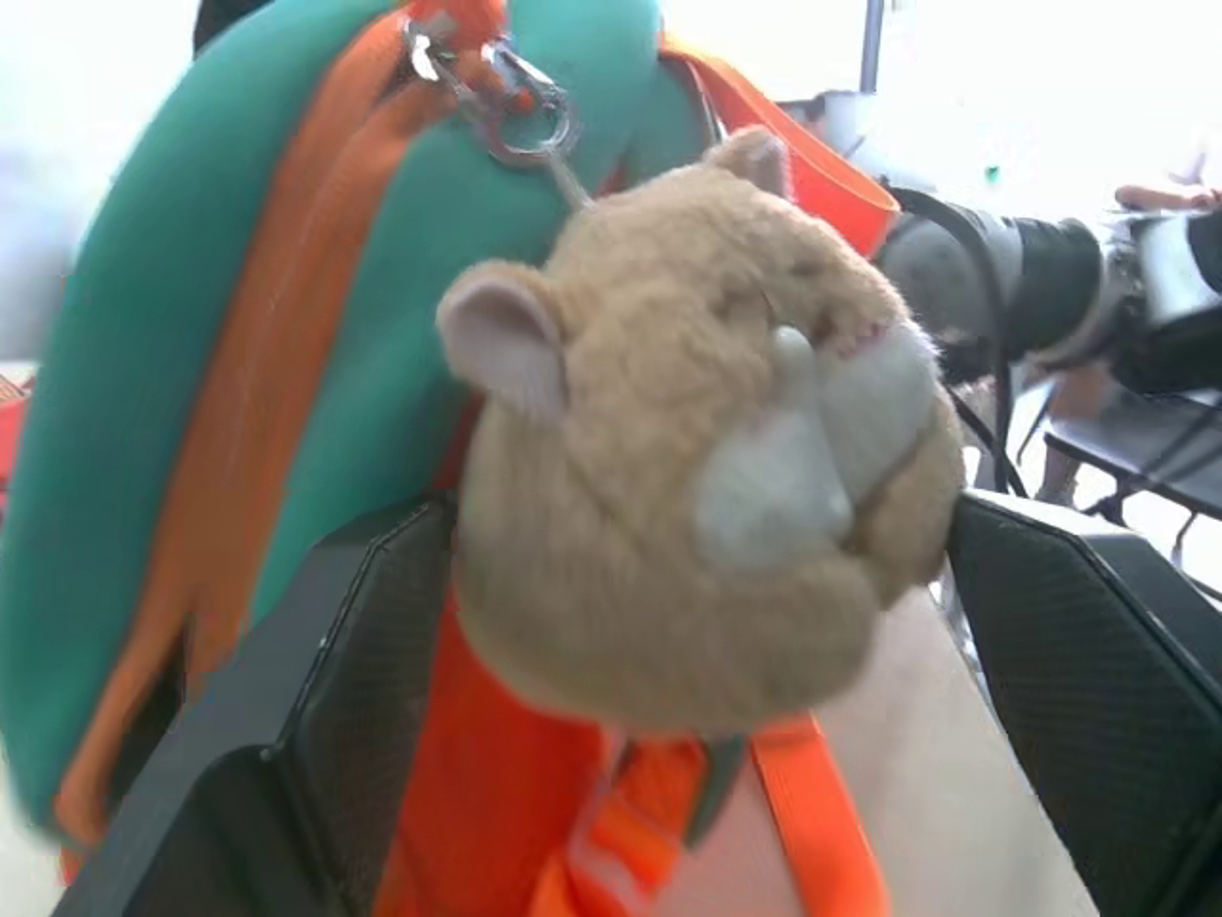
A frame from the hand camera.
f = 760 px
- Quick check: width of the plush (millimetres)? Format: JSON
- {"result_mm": 69}
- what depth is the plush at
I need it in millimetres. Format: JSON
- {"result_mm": 85}
